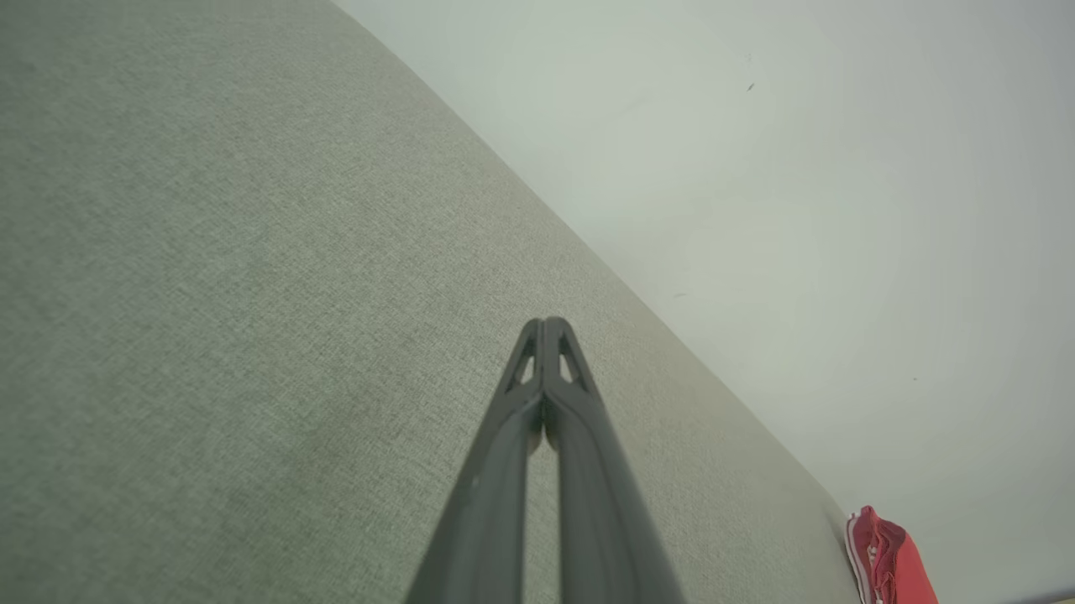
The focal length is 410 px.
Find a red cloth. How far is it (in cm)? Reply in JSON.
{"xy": [883, 552], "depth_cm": 45.6}
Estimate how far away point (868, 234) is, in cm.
56.0
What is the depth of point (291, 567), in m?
0.128
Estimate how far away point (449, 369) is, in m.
0.206
